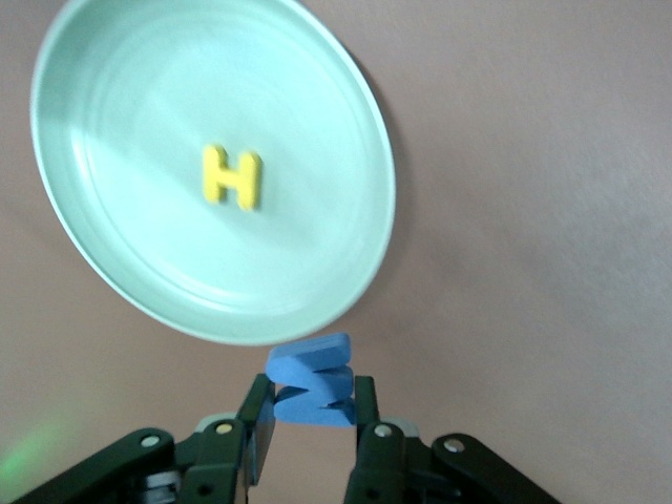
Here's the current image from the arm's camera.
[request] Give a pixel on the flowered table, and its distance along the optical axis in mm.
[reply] flowered table not visible
